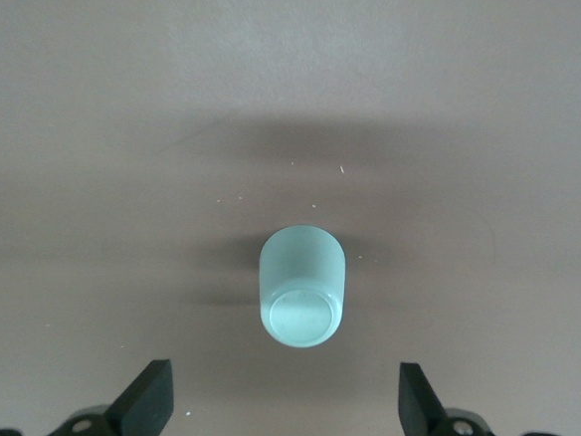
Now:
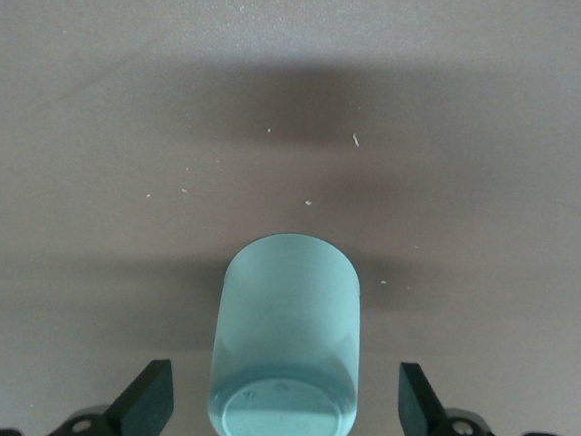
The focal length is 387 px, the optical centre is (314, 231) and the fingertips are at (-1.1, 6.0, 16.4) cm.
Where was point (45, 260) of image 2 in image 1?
[150, 240]
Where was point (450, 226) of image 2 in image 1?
[401, 222]
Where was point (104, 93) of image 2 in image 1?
[201, 140]
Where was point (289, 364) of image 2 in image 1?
[307, 282]
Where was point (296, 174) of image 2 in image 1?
[308, 189]
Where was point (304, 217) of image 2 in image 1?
[311, 215]
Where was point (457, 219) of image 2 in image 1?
[405, 217]
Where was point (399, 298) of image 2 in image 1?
[370, 267]
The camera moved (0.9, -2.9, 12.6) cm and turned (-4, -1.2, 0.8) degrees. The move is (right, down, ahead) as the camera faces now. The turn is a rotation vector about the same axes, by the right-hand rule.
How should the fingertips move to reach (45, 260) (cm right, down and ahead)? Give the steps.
Match in image 1: (150, 240)
Lens distortion: small
With the camera's turn undone = (150, 240) rotated by (4, 1.2, -0.8) degrees = (159, 215)
Shift in x = 159 - 45 = 114 px
Pixels from centre = 159 - 314 = -155 px
Depth = (focal length × move right - pixels from centre × move ahead) / shift = (387 × 0.9 - (-155) × 12.6) / 114 = (348.3 - (-1953)) / 114 = 2301.3 / 114 = 20.2 cm
Right of the camera ≈ -14.3 cm
Down from the camera ≈ 1.5 cm
Offset = (right, down, depth) - fingertips = (-14.3, 1.5, 20.2) - (-1.1, 6.0, 16.4) = (-13.2, -4.5, 3.8) cm
Would the fingertips close on that exact spot? no
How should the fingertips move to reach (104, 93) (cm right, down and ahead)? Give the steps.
Match in image 1: (201, 140)
Lens distortion: small
With the camera's turn undone = (201, 140) rotated by (4, 1.2, -0.8) degrees = (206, 113)
Shift in x = 206 - 104 = 102 px
Pixels from centre = 206 - 314 = -108 px
Depth = (focal length × move right - pixels from centre × move ahead) / shift = (387 × 0.9 - (-108) × 12.6) / 102 = (348.3 - (-1360.8)) / 102 = 1709.1 / 102 = 16.8 cm
Right of the camera = (x - centre x) × depth / focal length = (104 - 314) × 16.8 / 387 = -9.1 cm
Down from the camera = (y - centre y) × depth / focal length = (93 - 231) × 16.8 / 387 = -6.0 cm
Offset = (right, down, depth) - fingertips = (-9.1, -6.0, 16.8) - (-1.1, 6.0, 16.4) = (-8.0, -12.0, 0.4) cm
Would the fingertips close on that exact spot? no
